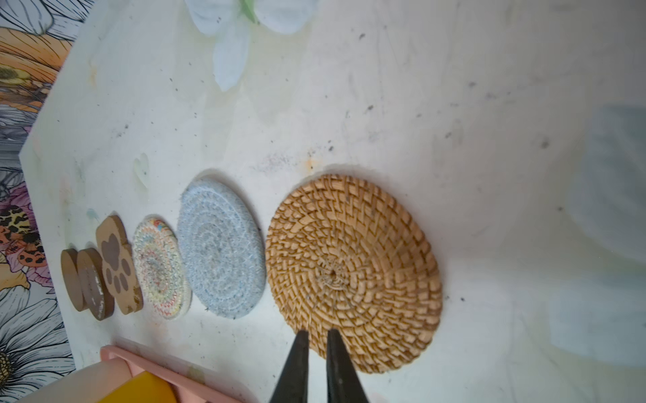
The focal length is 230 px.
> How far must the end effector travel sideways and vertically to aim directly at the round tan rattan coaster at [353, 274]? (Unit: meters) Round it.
Right by 0.02 m, then up by 0.00 m.
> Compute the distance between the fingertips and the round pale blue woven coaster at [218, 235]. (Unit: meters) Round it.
0.12 m.
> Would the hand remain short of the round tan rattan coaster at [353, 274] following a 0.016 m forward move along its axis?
Yes.
